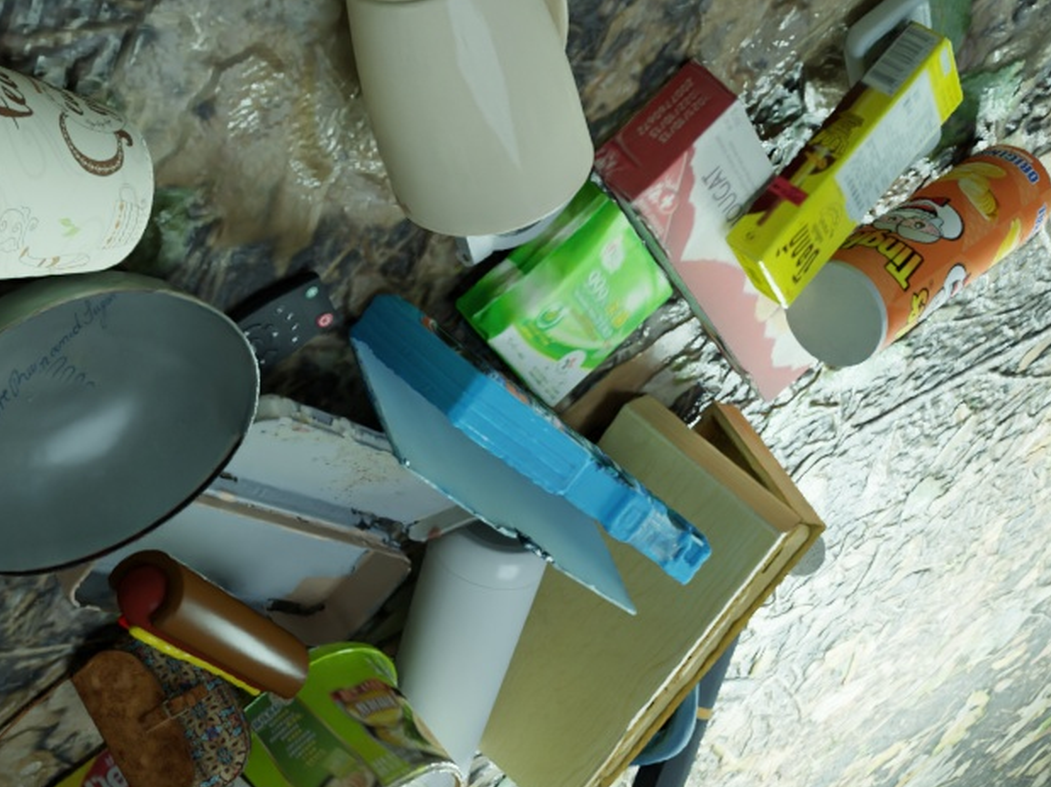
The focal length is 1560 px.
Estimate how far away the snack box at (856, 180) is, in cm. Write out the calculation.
Edges: (952, 47), (750, 281)
Actual size ≈ 16.0 cm
Apparent size = √((952 − 750)² + (281 − 47)²) = 309 px
Distance = focal length × actual size ÷ apparent size = 1560 × 16.0 ÷ 309 = 80.8 cm
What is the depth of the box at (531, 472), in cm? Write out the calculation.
Edges: (350, 327), (684, 583)
Actual size ≈ 21.7 cm
Apparent size = √((684 − 350)² + (583 − 327)²) = 421 px
Distance = focal length × actual size ÷ apparent size = 1560 × 21.7 ÷ 421 = 80.4 cm
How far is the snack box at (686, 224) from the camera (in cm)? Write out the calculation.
Edges: (634, 113), (812, 366)
Actual size ≈ 17.0 cm
Apparent size = √((812 − 634)² + (366 − 113)²) = 309 px
Distance = focal length × actual size ÷ apparent size = 1560 × 17.0 ÷ 309 = 85.8 cm
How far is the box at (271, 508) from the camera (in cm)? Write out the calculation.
Edges: (66, 593), (468, 519)
Actual size ≈ 20.5 cm
Apparent size = √((468 − 66)² + (593 − 519)²) = 409 px
Distance = focal length × actual size ÷ apparent size = 1560 × 20.5 ÷ 409 = 78.2 cm
